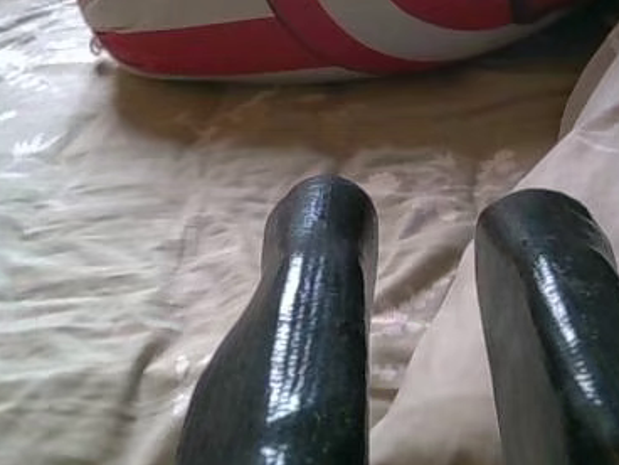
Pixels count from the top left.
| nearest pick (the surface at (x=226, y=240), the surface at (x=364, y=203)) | the surface at (x=364, y=203) |
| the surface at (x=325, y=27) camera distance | 705 mm |
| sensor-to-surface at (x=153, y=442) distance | 457 mm |
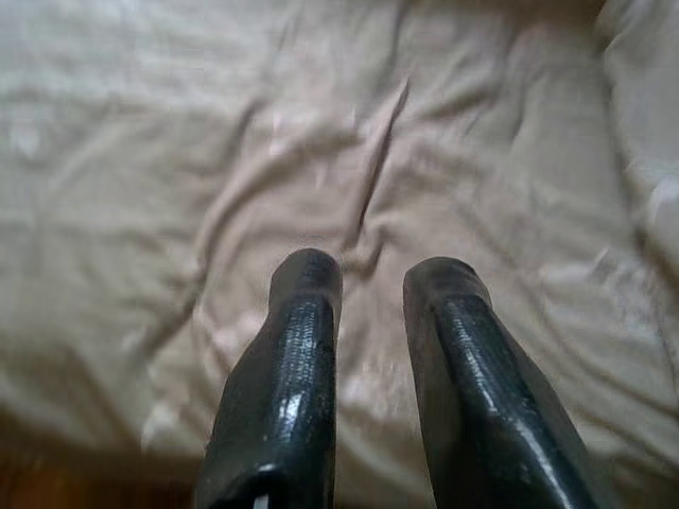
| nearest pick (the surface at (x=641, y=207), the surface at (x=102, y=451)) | the surface at (x=102, y=451) |
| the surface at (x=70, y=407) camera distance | 312 mm |
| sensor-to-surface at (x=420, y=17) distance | 533 mm |
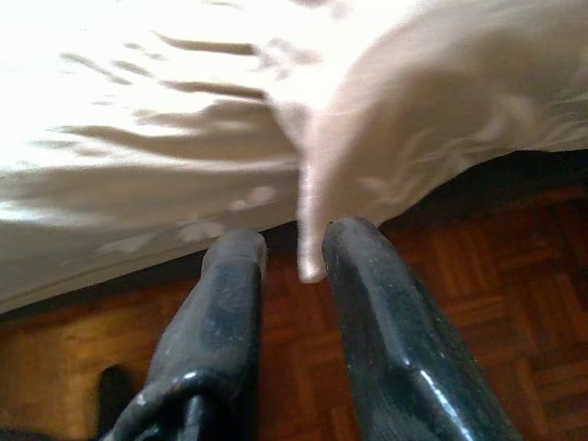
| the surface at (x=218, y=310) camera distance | 61 mm |
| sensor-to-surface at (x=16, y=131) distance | 271 mm |
